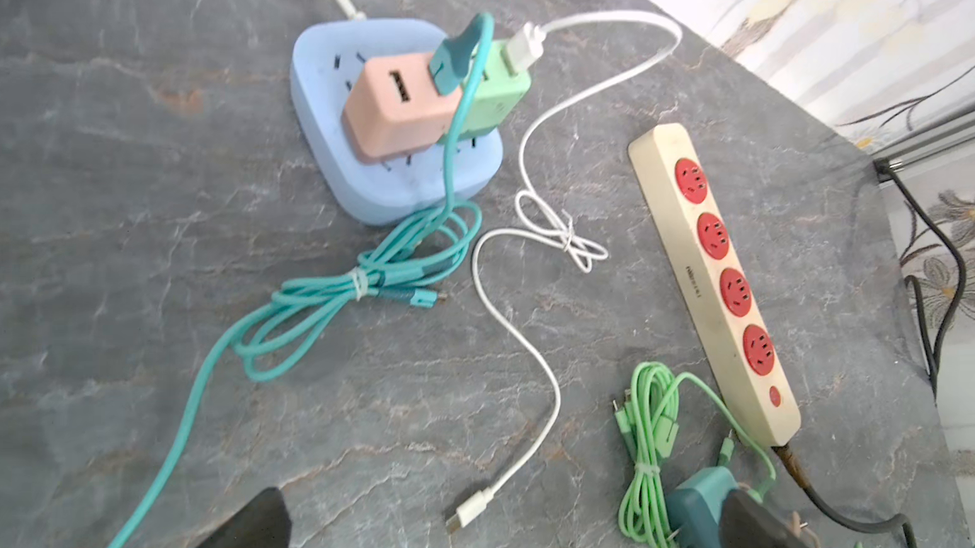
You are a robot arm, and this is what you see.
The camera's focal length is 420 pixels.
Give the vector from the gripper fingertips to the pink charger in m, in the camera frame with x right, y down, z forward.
(-0.043, -0.113, 0.070)
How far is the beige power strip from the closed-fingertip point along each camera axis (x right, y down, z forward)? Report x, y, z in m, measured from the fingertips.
(0.159, -0.050, 0.227)
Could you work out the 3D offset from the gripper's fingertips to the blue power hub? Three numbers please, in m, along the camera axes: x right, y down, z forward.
(-0.053, -0.092, 0.110)
